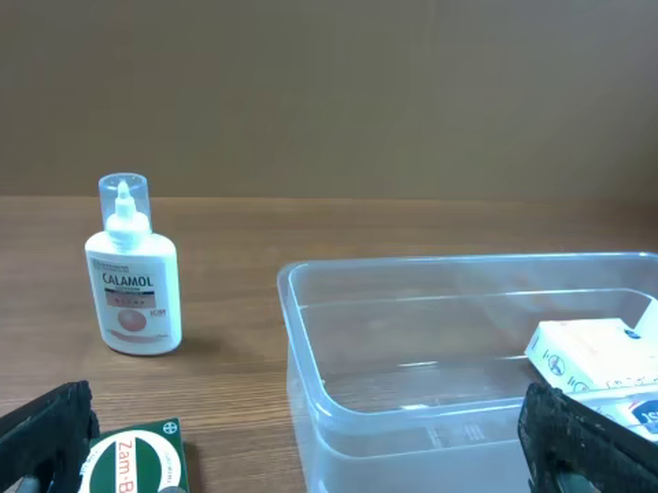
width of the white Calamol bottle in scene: 5.9 cm.
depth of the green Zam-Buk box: 23.6 cm.
